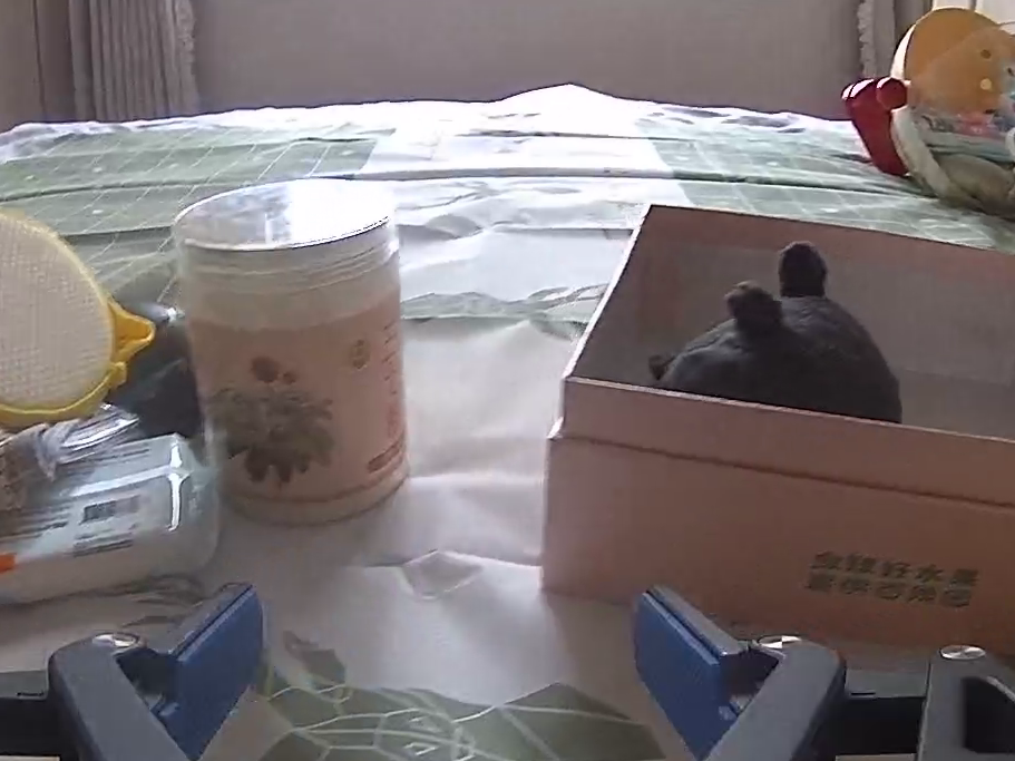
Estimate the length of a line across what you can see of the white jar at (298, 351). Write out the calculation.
Actual span ~ 6.7 cm
Edge pixels: (194, 364), (400, 340)
Span in pixels = sqrt((400 - 194)**2 + (364 - 340)**2) = 207 px
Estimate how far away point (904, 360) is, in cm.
34.6
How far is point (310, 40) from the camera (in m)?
2.062
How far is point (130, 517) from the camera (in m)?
0.246
